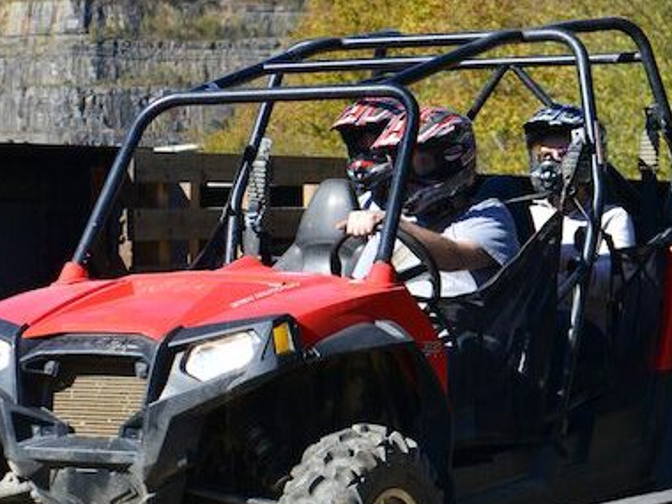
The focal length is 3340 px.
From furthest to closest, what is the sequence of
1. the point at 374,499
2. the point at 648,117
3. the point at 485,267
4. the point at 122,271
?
the point at 122,271, the point at 648,117, the point at 485,267, the point at 374,499

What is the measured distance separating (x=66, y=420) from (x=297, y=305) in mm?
752

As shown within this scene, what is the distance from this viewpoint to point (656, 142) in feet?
45.7

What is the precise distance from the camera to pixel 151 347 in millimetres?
9359

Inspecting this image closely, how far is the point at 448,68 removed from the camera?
1126 cm

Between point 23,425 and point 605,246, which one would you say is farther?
point 605,246

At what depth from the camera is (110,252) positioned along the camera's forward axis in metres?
17.6

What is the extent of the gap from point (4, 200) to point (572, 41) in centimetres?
564

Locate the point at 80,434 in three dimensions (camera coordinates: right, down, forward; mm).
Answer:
(-738, 526, 9617)

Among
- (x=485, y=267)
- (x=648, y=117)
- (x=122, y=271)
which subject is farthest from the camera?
(x=122, y=271)

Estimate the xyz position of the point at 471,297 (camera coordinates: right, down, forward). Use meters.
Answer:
(0.44, 0.15, 10.92)

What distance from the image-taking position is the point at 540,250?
1152cm

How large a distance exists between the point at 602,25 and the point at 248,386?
4.73 m

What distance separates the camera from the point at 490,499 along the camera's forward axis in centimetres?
1108

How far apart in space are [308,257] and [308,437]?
1316mm

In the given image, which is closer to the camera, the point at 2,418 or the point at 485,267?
the point at 2,418

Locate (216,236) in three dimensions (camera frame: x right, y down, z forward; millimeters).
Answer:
(-431, -58, 12042)

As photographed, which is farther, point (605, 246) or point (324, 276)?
point (605, 246)

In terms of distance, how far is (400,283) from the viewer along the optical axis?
1033cm

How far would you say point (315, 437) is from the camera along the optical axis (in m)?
10.00

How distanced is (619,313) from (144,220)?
5.79 m

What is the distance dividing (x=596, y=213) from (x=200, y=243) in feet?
24.6

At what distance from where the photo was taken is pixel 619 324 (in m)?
12.7
